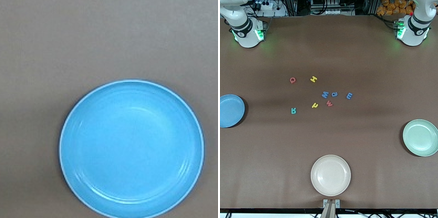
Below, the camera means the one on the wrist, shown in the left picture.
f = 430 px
Query: How much distance lies between the blue plate at 132,150 and pixel 174,195, point to point in cm?
Result: 8.7 cm
Query: How far is it from pixel 164,151 over to pixel 44,148 in cm?
Result: 16.9 cm
Query: From pixel 32,161, how far is pixel 44,96 in cm?
Result: 9.4 cm
